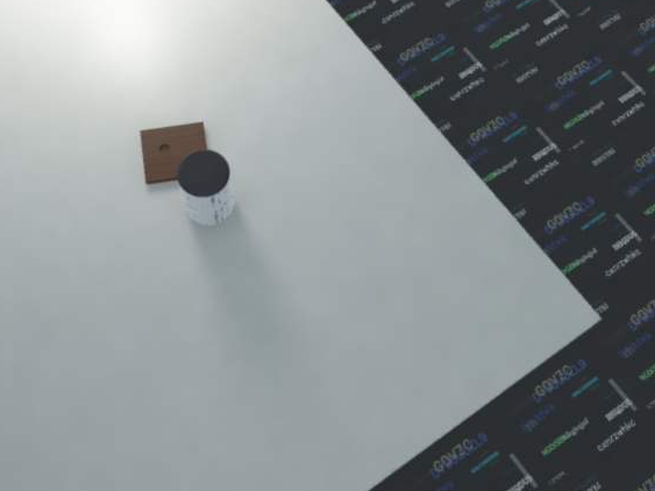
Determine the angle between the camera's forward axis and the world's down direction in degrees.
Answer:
21
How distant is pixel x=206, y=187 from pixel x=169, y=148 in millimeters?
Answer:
173
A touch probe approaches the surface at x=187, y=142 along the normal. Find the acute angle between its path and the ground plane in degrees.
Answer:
90
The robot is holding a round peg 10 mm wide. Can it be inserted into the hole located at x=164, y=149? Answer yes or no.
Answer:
yes
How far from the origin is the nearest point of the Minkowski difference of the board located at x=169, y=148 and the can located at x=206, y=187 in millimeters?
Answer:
11
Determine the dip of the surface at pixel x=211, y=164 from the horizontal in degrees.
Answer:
0
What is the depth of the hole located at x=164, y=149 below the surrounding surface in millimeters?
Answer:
4
